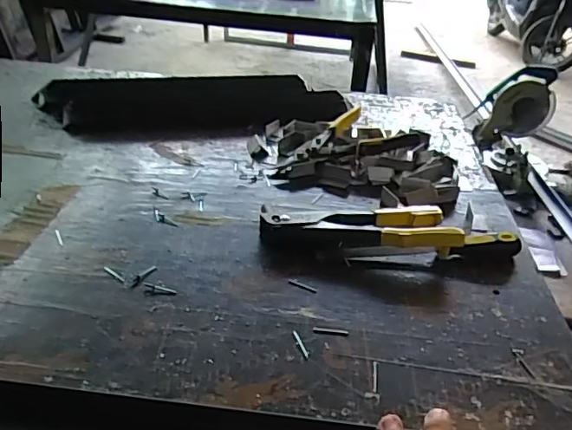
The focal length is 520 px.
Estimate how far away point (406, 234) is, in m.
0.651
